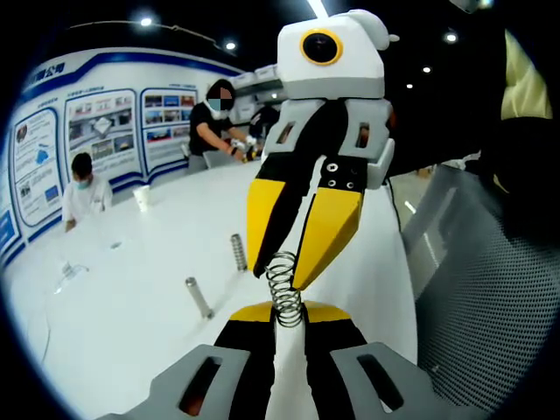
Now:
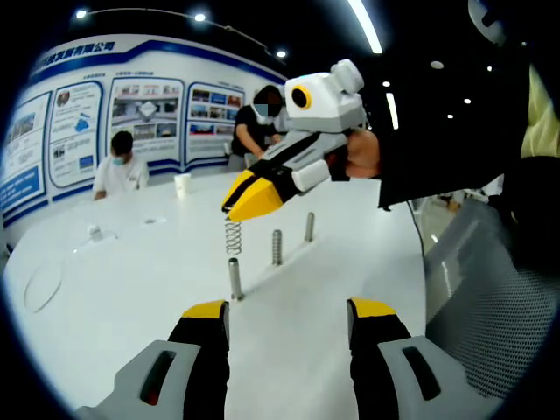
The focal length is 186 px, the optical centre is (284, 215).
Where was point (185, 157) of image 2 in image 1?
[146, 166]
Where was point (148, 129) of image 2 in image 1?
[105, 146]
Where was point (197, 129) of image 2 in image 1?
[154, 136]
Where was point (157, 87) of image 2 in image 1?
[109, 101]
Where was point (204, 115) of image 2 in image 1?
[159, 121]
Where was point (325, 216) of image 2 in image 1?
hidden
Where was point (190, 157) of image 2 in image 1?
[151, 166]
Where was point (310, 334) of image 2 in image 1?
[288, 343]
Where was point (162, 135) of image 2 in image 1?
[120, 149]
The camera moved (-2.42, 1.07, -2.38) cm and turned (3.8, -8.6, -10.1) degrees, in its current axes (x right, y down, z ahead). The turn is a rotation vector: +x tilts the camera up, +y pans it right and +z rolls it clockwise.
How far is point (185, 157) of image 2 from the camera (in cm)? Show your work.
In image 1: (146, 166)
Lens distortion: too large to triangulate
Depth ≈ 205.2 cm
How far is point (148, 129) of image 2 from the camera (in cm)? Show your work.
In image 1: (105, 146)
Lens distortion: too large to triangulate
Depth ≈ 150.4 cm
